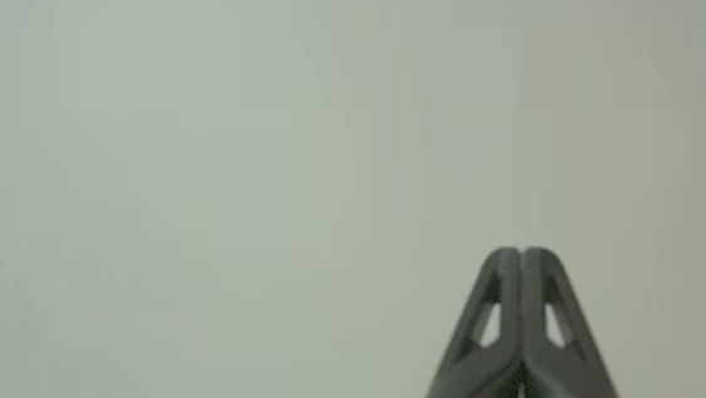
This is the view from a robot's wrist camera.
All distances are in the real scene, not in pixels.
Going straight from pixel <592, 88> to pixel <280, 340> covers 536 millimeters.
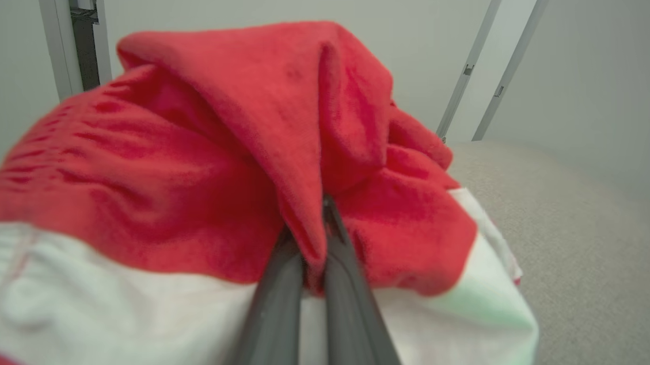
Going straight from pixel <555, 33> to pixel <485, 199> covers 783 millimeters.
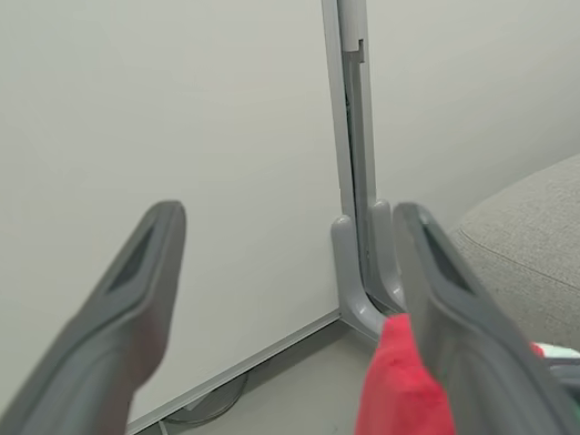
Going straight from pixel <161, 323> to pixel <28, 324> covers 612 millimeters.
